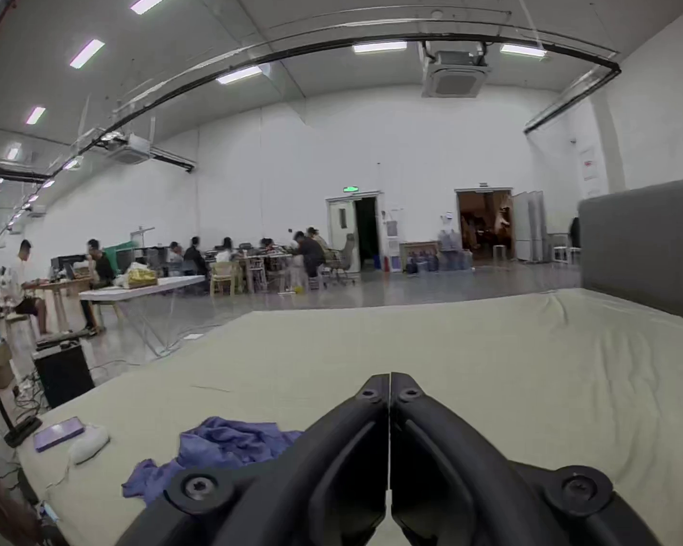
In terms of distance to the camera, between point 284,280 and point 199,220 the larger belongs to point 199,220.
Point 359,43 is at a depth of 3.0 m.
The camera sees point 313,175 at a depth of 7.2 m.
The camera's distance to point 299,243 comes out to 4.9 m.
The image puts point 235,428 at a depth of 0.4 m.
From the lens, point 300,206 is about 7.4 m away.
Point 300,206 and point 299,243 are 2.9 m apart.
